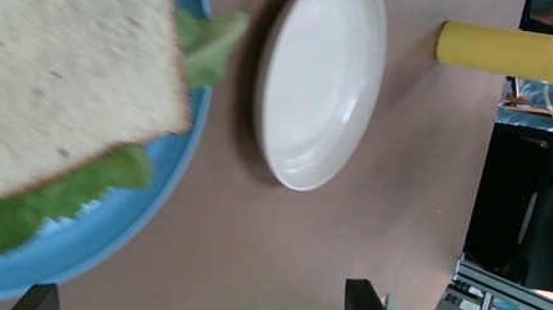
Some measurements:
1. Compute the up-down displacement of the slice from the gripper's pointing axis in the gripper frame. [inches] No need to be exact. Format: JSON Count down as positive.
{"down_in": -3}
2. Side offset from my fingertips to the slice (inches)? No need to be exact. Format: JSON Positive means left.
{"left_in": 3}
